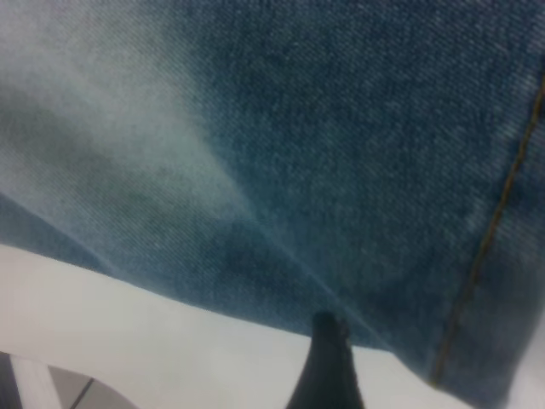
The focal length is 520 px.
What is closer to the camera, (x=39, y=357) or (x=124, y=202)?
(x=124, y=202)

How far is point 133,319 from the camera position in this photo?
0.206m

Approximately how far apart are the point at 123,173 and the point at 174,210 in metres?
0.019

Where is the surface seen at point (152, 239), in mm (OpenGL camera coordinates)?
(-34, -9, -152)

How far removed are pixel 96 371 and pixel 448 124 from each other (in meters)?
0.186

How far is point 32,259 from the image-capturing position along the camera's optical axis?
0.733ft

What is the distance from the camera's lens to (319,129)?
129mm

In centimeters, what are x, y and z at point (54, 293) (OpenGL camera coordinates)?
(-9.2, -3.7, -22.6)

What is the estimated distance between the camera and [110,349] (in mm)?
221

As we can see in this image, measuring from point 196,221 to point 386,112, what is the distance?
0.061m

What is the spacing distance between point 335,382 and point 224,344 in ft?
0.328

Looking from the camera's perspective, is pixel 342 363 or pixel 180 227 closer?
pixel 342 363

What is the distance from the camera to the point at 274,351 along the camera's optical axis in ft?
0.576

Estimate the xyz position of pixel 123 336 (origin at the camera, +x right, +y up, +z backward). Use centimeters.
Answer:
(-5.9, -5.2, -21.4)

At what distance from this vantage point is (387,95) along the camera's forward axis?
122 millimetres

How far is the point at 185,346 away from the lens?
19.7cm

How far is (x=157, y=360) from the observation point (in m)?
0.208

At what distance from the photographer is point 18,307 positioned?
0.803 ft

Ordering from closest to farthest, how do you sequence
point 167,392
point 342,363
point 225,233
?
1. point 342,363
2. point 225,233
3. point 167,392

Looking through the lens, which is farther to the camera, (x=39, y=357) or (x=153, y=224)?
(x=39, y=357)

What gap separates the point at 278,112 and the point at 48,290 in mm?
150

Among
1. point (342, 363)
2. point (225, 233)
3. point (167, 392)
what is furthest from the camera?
point (167, 392)
